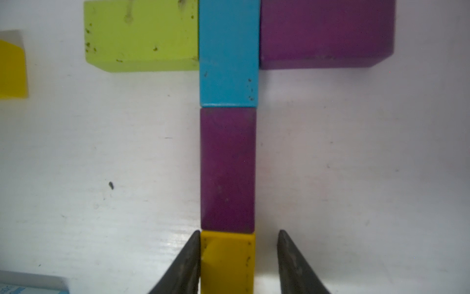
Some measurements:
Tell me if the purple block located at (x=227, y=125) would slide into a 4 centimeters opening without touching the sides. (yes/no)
Yes

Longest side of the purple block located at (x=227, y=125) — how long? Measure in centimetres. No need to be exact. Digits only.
6

